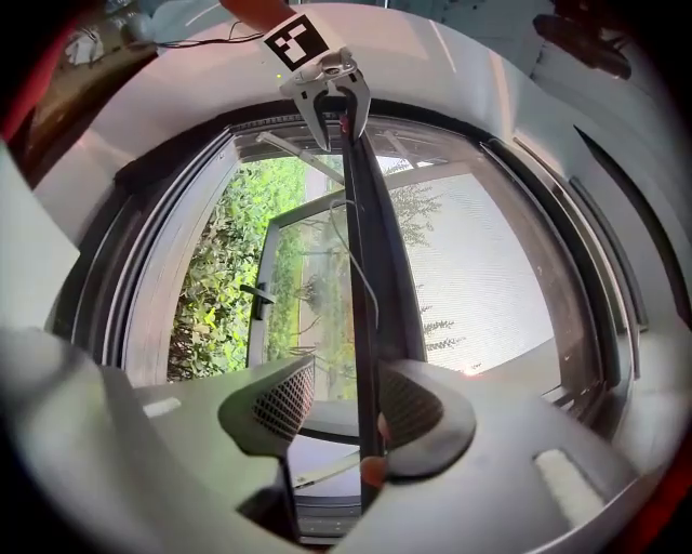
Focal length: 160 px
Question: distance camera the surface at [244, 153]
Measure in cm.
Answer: 37.8 centimetres

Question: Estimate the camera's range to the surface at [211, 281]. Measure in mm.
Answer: 453 millimetres

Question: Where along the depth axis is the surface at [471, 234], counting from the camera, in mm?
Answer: 345 millimetres

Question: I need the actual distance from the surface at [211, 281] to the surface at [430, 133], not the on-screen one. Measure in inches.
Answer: 31.1 inches

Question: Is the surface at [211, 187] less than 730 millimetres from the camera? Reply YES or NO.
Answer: YES

